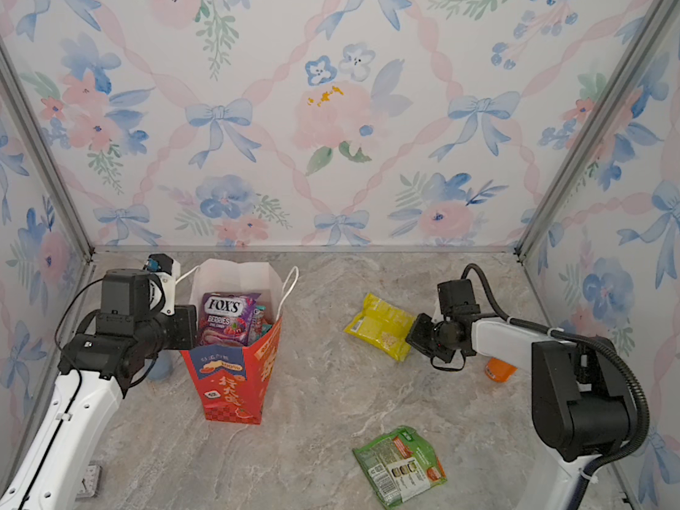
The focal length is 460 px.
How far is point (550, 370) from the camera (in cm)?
54.4
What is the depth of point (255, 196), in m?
1.143
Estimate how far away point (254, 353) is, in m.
0.746
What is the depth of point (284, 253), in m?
1.228
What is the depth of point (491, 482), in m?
0.855
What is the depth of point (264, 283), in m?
0.884
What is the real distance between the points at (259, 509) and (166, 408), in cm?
27.7
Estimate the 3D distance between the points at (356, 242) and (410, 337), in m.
0.412
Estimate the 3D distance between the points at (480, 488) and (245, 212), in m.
0.808
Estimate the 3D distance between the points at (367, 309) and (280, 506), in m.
0.475
